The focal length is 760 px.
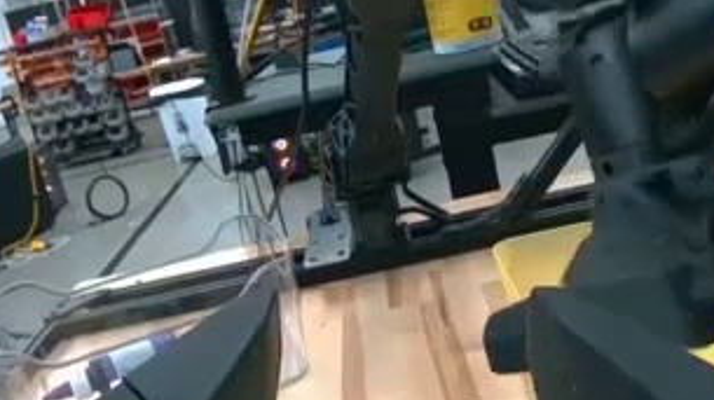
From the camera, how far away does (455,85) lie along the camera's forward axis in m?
1.102

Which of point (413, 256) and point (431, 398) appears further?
point (413, 256)

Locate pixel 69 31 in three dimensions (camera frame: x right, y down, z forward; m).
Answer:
(-1.874, -1.096, 4.846)

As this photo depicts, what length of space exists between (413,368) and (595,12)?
0.350m

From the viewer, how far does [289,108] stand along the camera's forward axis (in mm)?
1177

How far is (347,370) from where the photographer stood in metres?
0.605

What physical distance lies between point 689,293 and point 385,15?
1.272ft

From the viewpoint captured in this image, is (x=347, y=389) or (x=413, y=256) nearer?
(x=347, y=389)

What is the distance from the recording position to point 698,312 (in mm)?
248

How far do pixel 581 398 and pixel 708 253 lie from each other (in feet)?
0.590

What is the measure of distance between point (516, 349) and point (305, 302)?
420 millimetres

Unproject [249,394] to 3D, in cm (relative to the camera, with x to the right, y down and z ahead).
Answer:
(-1.2, 2.1, 8.3)

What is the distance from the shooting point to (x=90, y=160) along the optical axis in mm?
5042

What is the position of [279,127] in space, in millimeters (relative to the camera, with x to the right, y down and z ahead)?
(-122, -114, 1186)

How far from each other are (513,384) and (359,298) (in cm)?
22.0

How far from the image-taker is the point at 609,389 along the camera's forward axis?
0.082m

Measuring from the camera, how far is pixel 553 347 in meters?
0.096

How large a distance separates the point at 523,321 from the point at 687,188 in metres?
0.097

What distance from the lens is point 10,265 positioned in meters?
4.132

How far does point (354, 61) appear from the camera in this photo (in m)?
0.627
